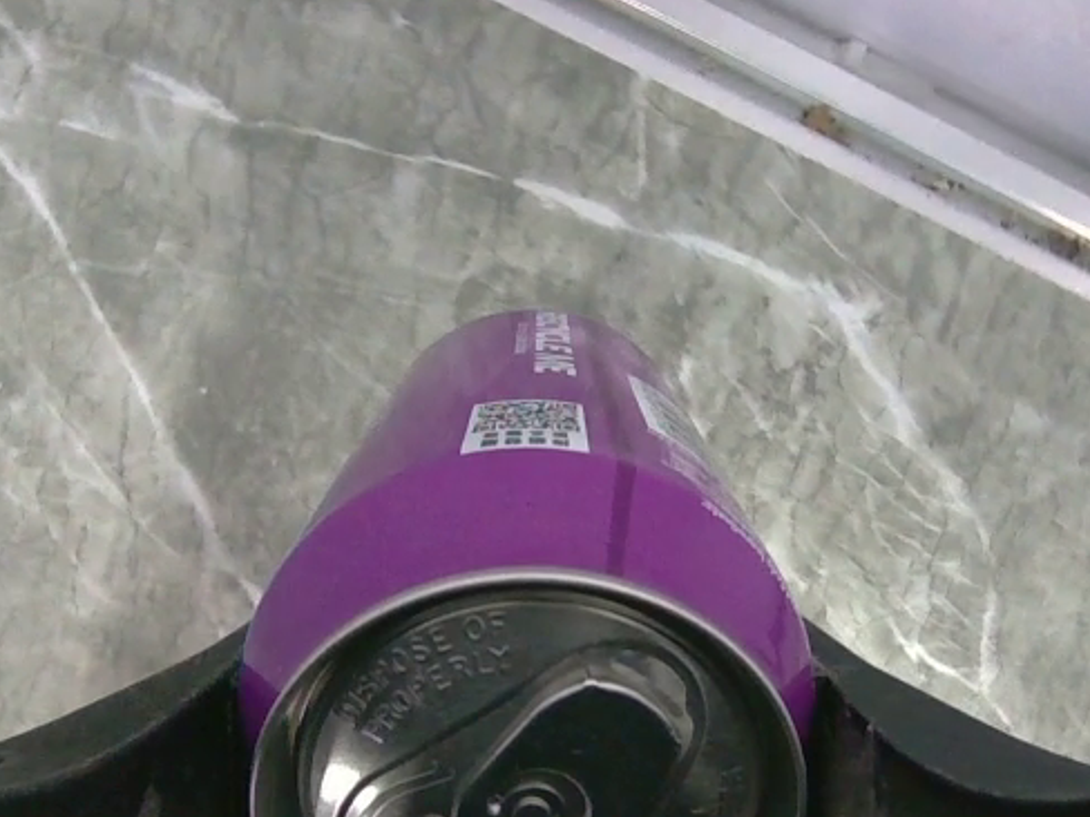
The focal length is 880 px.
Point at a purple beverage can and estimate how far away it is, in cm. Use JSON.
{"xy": [530, 690], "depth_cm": 9.3}
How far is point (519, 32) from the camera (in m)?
0.231
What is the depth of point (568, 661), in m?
0.093
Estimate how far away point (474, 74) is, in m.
0.233
